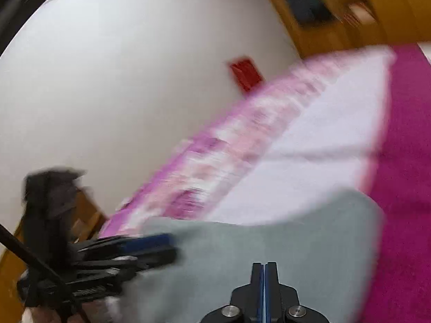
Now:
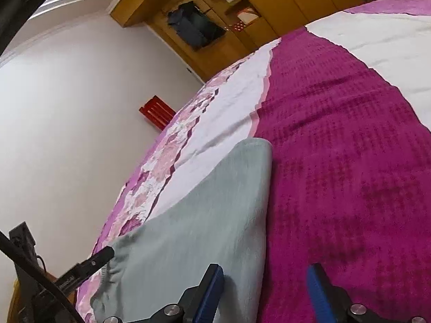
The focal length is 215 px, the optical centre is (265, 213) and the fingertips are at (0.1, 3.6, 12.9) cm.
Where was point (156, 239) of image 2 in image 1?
[219, 256]
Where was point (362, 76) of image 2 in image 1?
out of view
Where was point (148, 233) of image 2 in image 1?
[209, 244]
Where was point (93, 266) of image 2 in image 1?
[133, 260]
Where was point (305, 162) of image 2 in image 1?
[419, 273]
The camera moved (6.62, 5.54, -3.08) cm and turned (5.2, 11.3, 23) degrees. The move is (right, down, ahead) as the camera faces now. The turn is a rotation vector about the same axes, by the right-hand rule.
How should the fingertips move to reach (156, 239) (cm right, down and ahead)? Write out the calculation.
Same point in image 1: (219, 256)
Lens distortion: large, but it mostly cancels out here
Corrected for the turn = (219, 256) rotated by (-5.2, -11.3, -23) degrees = (198, 304)
Parallax in y = 304 - 239 = 65 px
Pixels from centre = 304 - 213 = 91 px
Depth = (focal length · move down - pixels from centre · move ahead) / parallax = (215 · 5.54 - 91 · (-3.08)) / 65 = (1191.1 - (-280.28)) / 65 = 1471.38 / 65 = 22.6 cm
Right of the camera ≈ -12.7 cm
Down from the camera ≈ 3.0 cm
From the fingertips = (right, down, depth) - fingertips = (-12.7, 3.0, 22.6) - (0.1, 3.6, 12.9) = (-12.8, -0.6, 9.7) cm
Between the fingers? no
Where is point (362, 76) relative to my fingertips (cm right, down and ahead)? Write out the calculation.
Same point in image 1: out of view, so can't triangulate
Depth ≈ 20.7 cm
Right of the camera ≈ 12.1 cm
Down from the camera ≈ -17.2 cm
From the fingertips = (right, down, depth) - fingertips = (12.1, -17.2, 20.7) - (0.1, 3.6, 12.9) = (12.0, -20.8, 7.8) cm
Between the fingers? no
